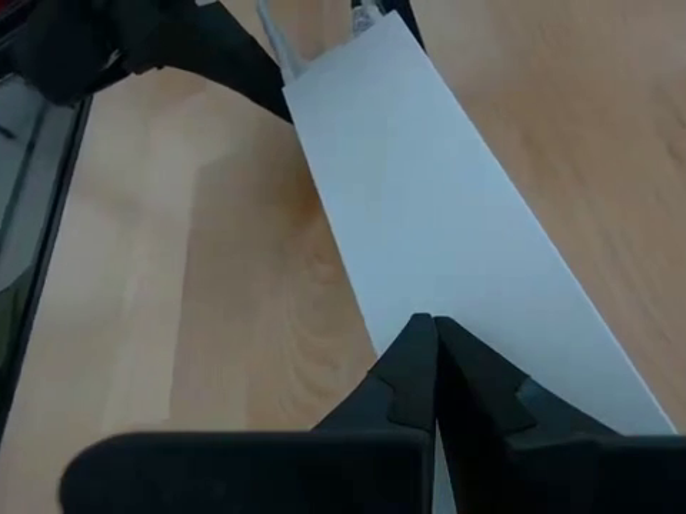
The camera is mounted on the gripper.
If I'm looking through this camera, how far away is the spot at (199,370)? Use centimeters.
It's about 20 cm away.
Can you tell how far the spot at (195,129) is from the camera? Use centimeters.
The camera is 28 cm from the spot at (195,129).
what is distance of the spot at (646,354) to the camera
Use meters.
Somewhere near 0.12 m.
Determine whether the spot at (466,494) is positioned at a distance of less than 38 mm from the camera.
No.
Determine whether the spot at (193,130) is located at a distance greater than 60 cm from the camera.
No.
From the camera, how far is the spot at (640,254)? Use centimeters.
It's 13 cm away.
